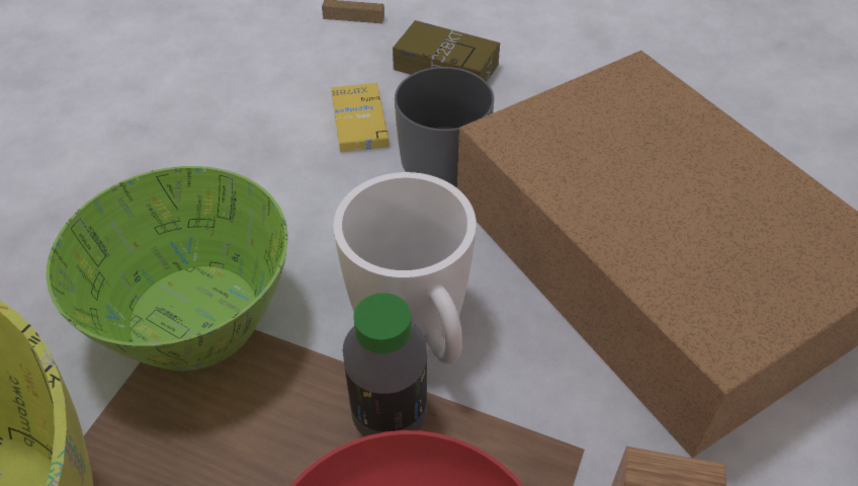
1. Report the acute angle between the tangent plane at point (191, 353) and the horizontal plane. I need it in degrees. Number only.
69
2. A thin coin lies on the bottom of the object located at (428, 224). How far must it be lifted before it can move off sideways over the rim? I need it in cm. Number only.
8.5
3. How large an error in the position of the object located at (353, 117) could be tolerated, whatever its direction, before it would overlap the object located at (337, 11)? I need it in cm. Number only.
10.0
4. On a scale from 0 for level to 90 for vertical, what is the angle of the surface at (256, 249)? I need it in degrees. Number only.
65
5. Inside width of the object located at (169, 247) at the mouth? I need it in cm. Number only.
13.8
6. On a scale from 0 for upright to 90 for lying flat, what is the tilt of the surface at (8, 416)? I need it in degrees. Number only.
16
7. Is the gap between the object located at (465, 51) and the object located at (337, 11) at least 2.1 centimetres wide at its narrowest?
Yes
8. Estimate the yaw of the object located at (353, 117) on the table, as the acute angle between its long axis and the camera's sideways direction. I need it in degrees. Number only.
80
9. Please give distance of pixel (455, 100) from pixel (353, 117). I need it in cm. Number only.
8.5
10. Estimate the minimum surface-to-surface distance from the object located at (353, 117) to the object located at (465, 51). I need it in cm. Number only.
3.2
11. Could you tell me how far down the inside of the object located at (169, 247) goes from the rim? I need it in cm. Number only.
6.8
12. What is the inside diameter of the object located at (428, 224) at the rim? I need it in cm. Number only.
7.4
